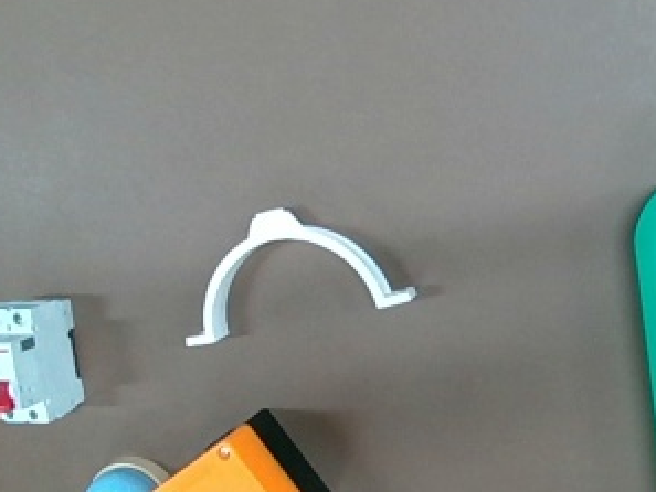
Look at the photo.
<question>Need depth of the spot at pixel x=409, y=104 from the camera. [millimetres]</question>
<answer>roughly 509 mm</answer>
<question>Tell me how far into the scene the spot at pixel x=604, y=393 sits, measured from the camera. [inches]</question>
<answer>roughly 19.5 in</answer>
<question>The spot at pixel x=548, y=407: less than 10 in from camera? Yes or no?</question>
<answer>no</answer>
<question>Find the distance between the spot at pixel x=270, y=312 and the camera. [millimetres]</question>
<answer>roughly 559 mm</answer>
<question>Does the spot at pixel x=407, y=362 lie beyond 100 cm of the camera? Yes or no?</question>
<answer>no</answer>
